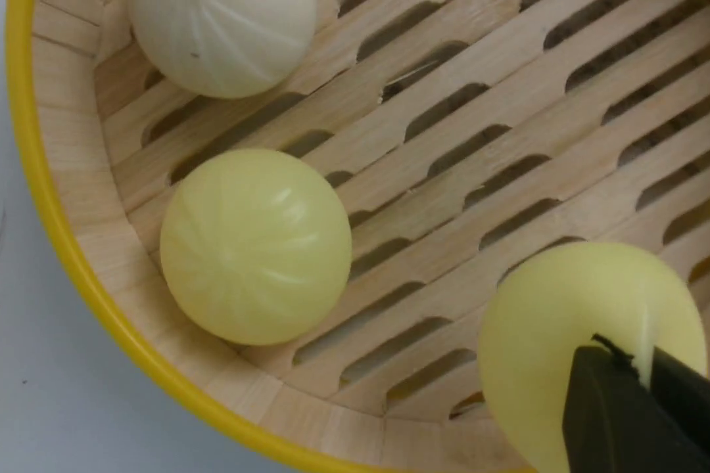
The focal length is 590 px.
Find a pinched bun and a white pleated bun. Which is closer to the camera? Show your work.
Pinched bun: pixel (572, 303), depth ~ 11.9 cm
White pleated bun: pixel (223, 40), depth ~ 15.3 cm
Depths: 11.9 < 15.3
Closer: pinched bun
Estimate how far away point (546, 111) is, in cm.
18.4
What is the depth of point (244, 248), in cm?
15.5
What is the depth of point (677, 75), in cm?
18.2
